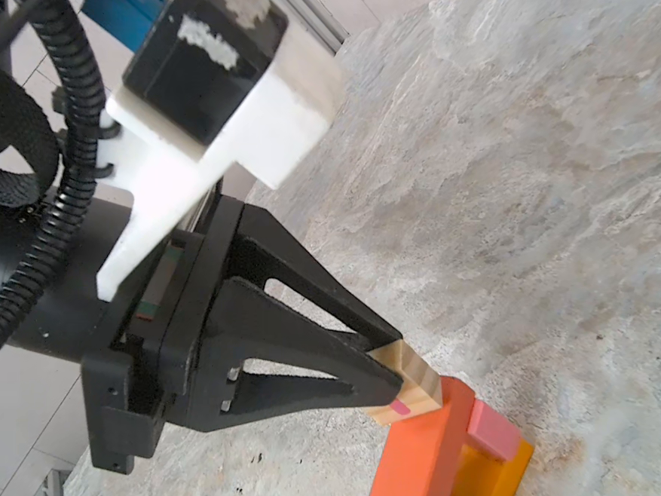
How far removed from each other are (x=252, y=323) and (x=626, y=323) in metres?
0.178

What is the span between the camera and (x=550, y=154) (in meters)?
0.331

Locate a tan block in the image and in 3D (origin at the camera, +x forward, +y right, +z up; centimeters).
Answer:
(408,390), at (19.7, 3.0, -5.2)

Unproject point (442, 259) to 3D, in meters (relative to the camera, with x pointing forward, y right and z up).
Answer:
(0.353, 0.077, -0.009)

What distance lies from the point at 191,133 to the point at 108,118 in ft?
0.096

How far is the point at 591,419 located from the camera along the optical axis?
225 millimetres

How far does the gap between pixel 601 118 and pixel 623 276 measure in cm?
11.1

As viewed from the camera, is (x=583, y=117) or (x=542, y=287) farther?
(x=583, y=117)

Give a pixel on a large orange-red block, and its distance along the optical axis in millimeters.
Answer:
(421, 476), 200 millimeters

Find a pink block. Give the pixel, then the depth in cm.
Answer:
(490,429), 21.8 cm

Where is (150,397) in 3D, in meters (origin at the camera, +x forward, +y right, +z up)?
(0.156, -0.056, -0.043)

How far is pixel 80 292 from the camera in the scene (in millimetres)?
159

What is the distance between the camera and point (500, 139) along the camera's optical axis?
1.231 ft

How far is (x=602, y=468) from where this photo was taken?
212 millimetres

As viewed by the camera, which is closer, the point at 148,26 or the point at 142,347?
the point at 148,26

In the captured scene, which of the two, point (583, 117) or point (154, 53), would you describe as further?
point (583, 117)

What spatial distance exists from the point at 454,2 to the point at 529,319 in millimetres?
406

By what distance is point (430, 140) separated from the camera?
0.447 metres

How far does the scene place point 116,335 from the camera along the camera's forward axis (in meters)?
0.144

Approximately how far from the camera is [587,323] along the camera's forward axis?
9.86 inches
